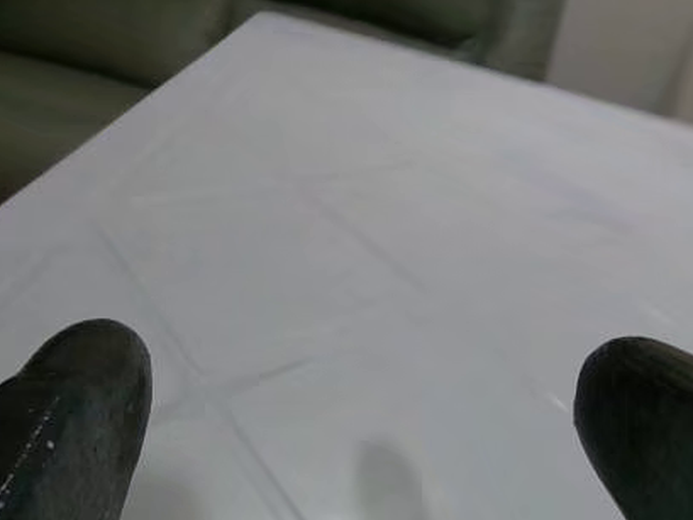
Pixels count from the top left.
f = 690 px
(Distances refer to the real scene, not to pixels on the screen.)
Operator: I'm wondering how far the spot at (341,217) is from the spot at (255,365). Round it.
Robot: 13 cm
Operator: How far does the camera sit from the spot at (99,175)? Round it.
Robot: 31 cm
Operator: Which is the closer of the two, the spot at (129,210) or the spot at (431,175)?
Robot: The spot at (129,210)
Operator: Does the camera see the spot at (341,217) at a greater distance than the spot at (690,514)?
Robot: Yes
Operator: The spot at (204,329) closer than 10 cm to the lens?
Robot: No
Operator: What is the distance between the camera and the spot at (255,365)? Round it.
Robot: 21 cm
